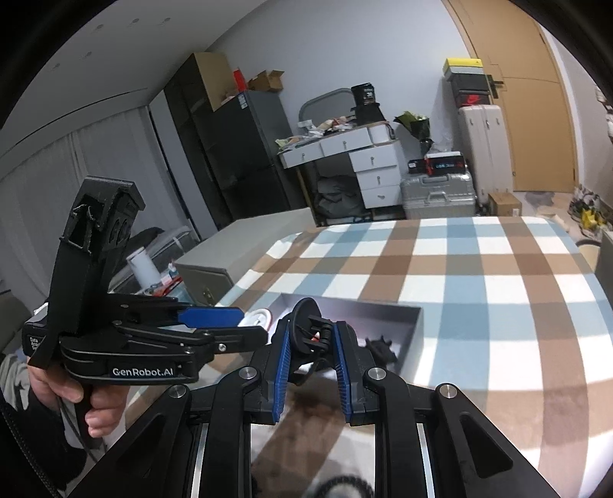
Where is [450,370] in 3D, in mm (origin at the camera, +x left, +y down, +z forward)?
(-137, 104, 191)

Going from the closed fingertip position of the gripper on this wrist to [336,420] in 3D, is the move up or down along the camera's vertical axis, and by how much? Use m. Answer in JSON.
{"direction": "down", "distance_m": 0.110}

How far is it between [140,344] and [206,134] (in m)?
2.68

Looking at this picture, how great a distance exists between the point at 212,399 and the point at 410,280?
1.090 ft

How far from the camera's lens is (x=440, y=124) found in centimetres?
145.8

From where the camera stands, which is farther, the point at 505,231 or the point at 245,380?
the point at 505,231

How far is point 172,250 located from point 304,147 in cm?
128.8

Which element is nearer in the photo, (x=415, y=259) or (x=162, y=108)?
(x=415, y=259)

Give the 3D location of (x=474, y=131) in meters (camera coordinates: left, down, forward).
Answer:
(-0.984, -0.823, 1.020)

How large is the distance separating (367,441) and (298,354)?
130 mm

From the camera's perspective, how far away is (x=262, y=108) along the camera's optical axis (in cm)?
175.5

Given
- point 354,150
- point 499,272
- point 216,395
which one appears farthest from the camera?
point 354,150

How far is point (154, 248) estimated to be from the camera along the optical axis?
151.5 centimetres

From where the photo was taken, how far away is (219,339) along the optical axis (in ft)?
0.44

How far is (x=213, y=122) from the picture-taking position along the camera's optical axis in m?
1.91

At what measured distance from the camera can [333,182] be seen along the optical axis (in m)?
1.99

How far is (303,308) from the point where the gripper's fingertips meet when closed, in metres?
0.01

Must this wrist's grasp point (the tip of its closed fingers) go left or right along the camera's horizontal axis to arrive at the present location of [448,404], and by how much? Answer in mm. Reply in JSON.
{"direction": "right", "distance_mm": 40}

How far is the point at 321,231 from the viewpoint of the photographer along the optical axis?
0.64 m

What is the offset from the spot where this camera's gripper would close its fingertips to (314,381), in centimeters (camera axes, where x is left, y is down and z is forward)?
(0.0, 6.2, 5.6)

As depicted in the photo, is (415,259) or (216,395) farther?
(415,259)

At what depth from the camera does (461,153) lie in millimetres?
1032

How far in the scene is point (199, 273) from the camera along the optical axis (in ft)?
2.05

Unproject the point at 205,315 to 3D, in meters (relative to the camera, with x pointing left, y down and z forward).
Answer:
(0.091, 0.041, 0.182)

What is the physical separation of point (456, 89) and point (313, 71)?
128.6cm

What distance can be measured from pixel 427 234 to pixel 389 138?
1367 millimetres

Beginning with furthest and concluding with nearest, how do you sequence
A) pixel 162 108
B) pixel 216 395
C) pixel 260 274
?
pixel 162 108 → pixel 260 274 → pixel 216 395
